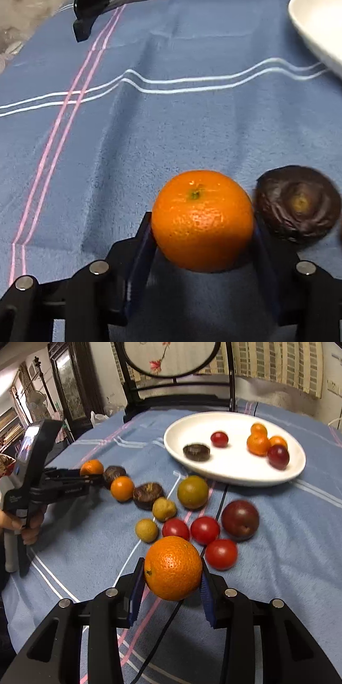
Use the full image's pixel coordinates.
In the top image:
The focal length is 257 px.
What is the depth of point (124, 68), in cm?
21.9
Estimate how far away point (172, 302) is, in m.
0.11
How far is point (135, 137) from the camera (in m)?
0.17
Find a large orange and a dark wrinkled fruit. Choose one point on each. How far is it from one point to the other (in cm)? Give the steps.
Large orange: at (202, 220), depth ≈ 9.4 cm
Dark wrinkled fruit: at (298, 203), depth ≈ 11.4 cm
Offset across the image ≈ 4.6 cm
Depth offset = 11.4 − 9.4 = 2.0 cm
Straight-line distance = √(offset across the image² + depth offset²) = √(4.6² + 2.0²) = 5.0 cm
